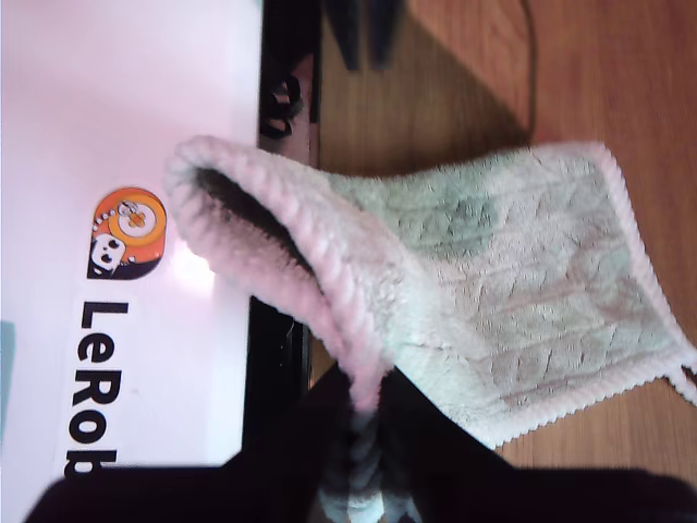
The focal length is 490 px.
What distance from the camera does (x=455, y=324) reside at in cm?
25.6

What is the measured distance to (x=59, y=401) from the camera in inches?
9.18

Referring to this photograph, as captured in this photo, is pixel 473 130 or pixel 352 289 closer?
pixel 352 289

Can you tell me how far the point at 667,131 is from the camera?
1.018ft

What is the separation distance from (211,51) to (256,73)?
2.7 cm

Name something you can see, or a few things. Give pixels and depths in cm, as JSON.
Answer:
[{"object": "towel", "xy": [513, 274], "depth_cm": 27.0}]

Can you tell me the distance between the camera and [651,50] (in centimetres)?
32.0

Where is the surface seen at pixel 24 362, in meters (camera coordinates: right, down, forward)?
(-0.157, 0.046, 0.234)

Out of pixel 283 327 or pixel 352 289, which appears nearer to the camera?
pixel 352 289

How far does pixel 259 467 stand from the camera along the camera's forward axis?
2.42 inches

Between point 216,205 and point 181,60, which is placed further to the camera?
point 181,60

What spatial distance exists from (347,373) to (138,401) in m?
0.168

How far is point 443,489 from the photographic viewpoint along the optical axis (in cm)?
6.3

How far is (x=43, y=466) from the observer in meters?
0.227

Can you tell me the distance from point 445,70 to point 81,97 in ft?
0.669

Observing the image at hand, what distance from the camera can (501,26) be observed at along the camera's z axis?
307mm

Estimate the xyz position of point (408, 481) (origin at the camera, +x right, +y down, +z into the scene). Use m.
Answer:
(0.009, 0.036, 0.083)

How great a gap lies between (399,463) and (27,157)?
0.835 ft
